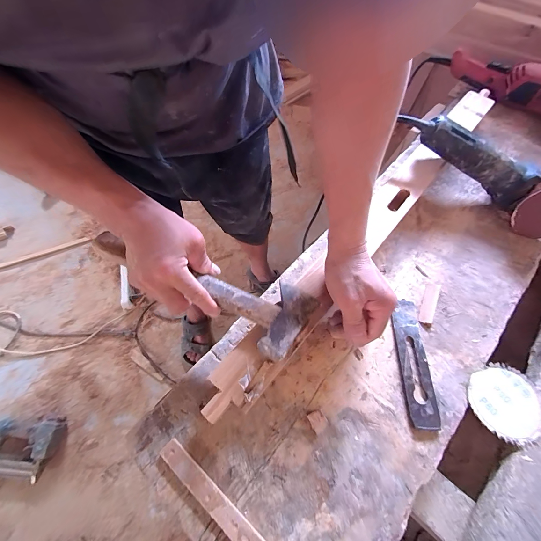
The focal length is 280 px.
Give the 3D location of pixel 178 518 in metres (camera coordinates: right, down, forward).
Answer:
(-0.100, 0.269, 0.308)

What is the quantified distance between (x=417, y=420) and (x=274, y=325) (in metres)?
0.221

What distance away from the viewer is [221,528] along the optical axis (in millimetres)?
302

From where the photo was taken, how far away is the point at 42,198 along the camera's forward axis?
53.13 inches

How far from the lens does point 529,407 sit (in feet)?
1.239

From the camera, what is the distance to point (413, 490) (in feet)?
1.071

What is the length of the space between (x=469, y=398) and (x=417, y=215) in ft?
1.030

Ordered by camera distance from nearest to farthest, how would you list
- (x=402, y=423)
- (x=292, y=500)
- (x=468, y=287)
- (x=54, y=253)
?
(x=292, y=500), (x=402, y=423), (x=468, y=287), (x=54, y=253)

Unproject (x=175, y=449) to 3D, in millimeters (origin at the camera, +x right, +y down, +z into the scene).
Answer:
(-111, 210, 333)

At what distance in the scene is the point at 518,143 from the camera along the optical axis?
2.205 ft

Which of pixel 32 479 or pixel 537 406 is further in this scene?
pixel 32 479

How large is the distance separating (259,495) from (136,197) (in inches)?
14.47

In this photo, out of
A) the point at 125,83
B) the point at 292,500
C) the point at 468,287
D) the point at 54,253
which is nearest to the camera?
the point at 125,83

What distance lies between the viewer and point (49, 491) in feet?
2.733

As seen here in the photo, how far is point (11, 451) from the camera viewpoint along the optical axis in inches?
35.09

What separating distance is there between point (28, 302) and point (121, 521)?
33.88 inches

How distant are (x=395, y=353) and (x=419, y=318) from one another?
7.1cm

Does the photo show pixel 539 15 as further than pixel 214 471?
Yes

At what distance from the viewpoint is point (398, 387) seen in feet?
1.249

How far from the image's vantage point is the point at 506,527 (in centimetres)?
31.4

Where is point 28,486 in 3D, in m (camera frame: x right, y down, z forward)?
(-0.709, 0.634, 0.833)

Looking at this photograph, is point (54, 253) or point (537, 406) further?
point (54, 253)

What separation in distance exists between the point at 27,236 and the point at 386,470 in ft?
5.269
